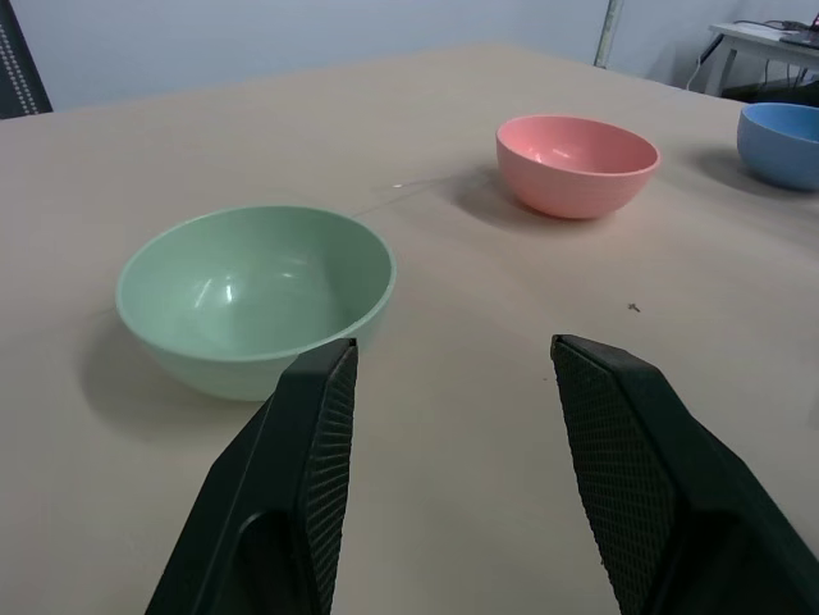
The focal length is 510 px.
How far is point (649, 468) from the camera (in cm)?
6.4
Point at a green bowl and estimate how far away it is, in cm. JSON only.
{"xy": [234, 291], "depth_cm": 31.0}
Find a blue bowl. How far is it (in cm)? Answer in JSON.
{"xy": [777, 135], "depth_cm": 46.6}
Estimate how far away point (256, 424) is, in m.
0.070
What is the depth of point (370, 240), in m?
0.287
